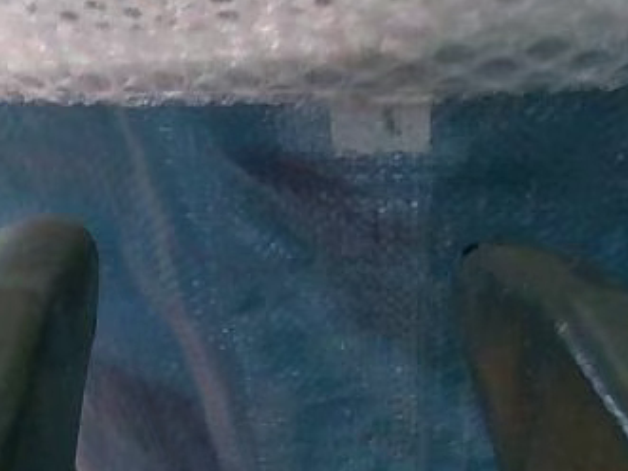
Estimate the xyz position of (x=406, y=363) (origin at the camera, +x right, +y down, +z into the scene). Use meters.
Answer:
(0.028, 0.039, 0.247)

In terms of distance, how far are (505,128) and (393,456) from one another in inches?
5.50

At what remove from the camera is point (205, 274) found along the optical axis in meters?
0.23

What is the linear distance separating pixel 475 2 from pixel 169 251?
0.12 meters

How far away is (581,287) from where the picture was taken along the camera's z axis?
0.08 metres

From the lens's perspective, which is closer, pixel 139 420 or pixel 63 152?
pixel 63 152

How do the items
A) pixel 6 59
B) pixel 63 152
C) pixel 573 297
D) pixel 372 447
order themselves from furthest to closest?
pixel 372 447
pixel 63 152
pixel 6 59
pixel 573 297

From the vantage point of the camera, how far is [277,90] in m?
0.17

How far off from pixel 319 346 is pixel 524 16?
12.7 cm

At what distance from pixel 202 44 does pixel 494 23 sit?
0.06 metres

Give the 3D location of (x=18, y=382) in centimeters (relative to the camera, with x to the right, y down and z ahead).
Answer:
(-2.5, 1.2, 6.2)

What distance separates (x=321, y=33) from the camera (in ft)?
0.52

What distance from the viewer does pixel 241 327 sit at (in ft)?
0.81

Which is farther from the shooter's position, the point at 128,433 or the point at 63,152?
the point at 128,433

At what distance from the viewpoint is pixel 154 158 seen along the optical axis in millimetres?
206

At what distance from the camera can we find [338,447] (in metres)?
0.28

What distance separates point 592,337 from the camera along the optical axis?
0.242ft

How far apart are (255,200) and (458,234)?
5.5 centimetres

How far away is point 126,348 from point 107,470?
0.334ft

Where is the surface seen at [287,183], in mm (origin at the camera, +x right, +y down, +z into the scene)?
(-7, -14, 206)

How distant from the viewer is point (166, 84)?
0.18m

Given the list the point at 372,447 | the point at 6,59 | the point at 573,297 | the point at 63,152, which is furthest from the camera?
the point at 372,447

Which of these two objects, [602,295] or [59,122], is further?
[59,122]
